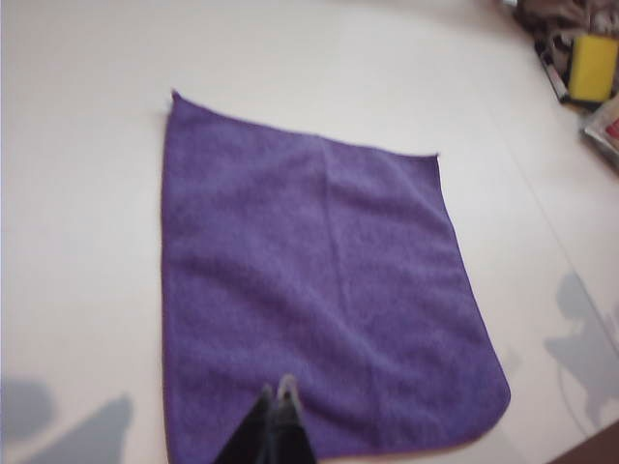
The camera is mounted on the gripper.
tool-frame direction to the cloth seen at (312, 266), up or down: down
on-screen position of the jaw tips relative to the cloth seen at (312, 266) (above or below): below
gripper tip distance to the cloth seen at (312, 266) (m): 0.28
